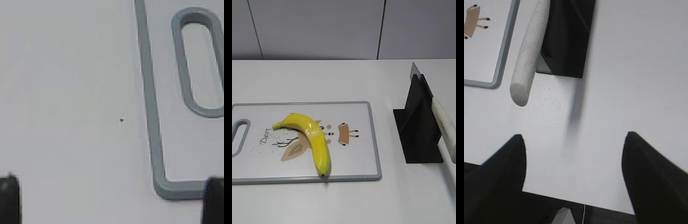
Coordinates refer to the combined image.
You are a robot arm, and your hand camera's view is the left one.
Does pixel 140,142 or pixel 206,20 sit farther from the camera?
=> pixel 206,20
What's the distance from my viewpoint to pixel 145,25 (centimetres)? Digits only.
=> 46.8
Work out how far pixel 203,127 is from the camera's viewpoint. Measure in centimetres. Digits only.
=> 40.4
